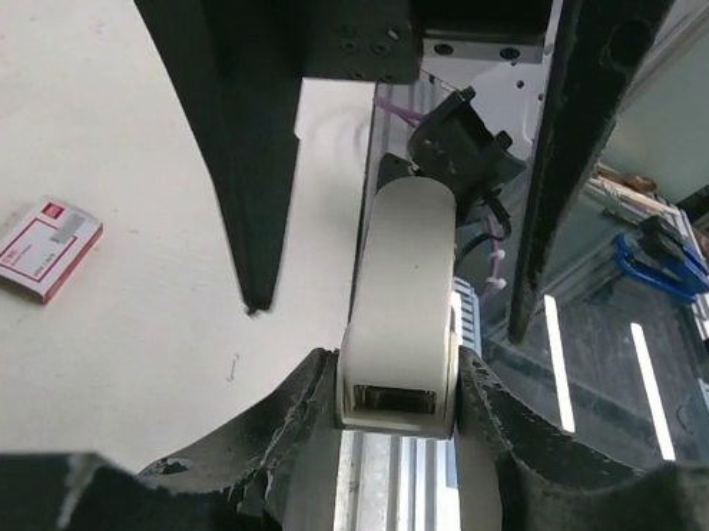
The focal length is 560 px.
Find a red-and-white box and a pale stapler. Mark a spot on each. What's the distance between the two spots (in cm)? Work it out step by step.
Red-and-white box: at (39, 246), depth ≈ 33.7 cm
Pale stapler: at (400, 279), depth ≈ 13.0 cm
Offset in the image plane ≈ 21.9 cm
Depth offset = 33.7 - 13.0 = 20.7 cm
Straight-line distance = √(offset in the image plane² + depth offset²) = √(21.9² + 20.7²) = 30.1 cm
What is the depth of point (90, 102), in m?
0.431
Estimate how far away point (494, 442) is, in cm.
8.4
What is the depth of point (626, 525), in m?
0.033
